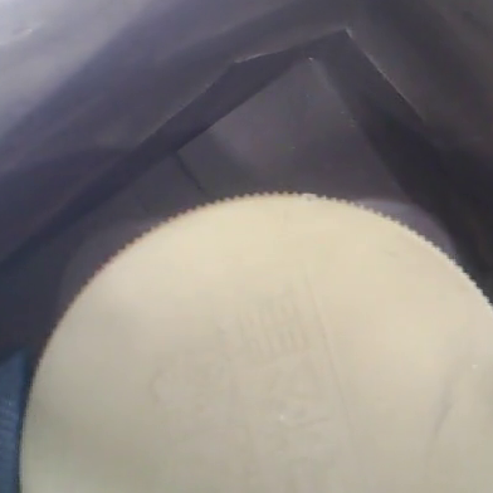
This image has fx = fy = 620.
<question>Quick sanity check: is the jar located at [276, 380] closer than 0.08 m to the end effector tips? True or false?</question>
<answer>true</answer>
